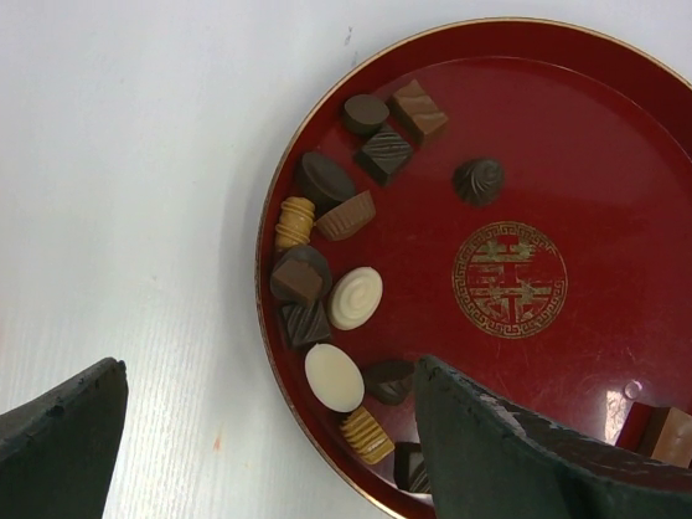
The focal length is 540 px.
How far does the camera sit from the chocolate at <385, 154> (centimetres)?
31.0
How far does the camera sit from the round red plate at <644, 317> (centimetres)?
31.8
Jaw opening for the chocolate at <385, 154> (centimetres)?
2.8
